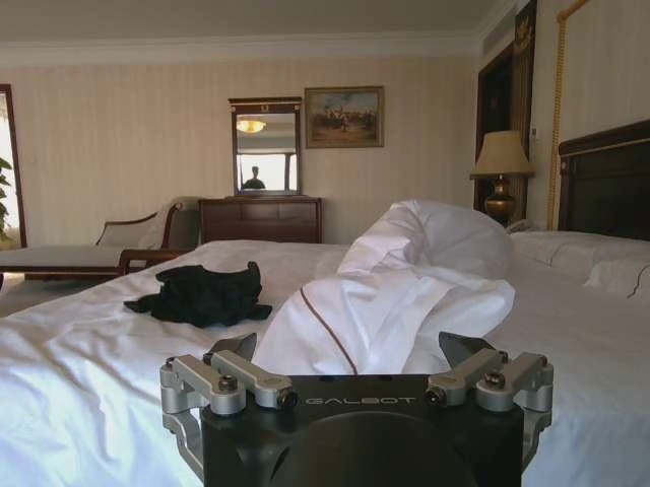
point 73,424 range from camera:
59.6cm.
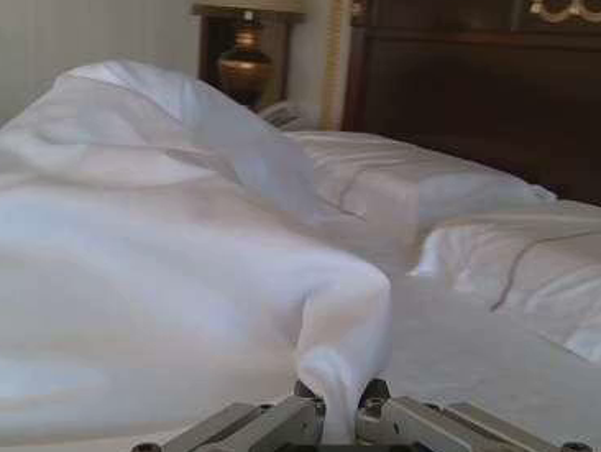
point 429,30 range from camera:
179.3cm.
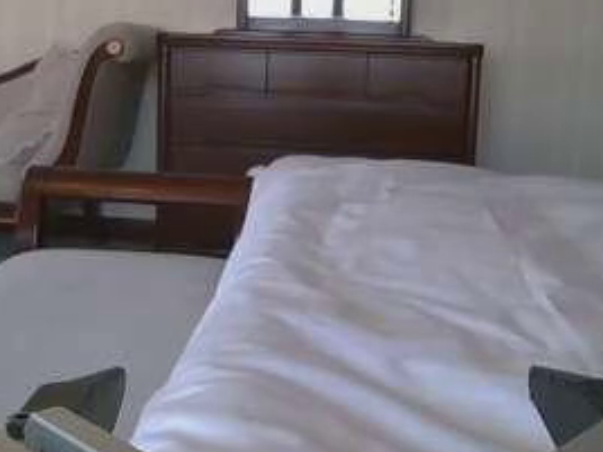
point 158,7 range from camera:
358.1cm.
